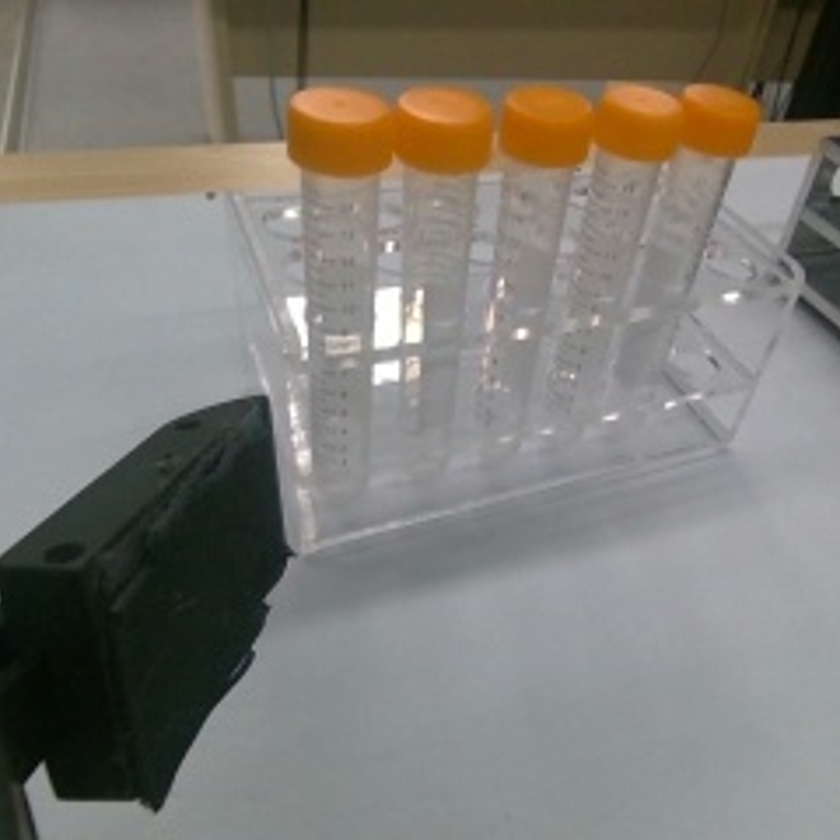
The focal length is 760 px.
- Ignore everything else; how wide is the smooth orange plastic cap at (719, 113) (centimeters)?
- 1.7cm
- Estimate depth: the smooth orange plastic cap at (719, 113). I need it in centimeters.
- 18.3cm
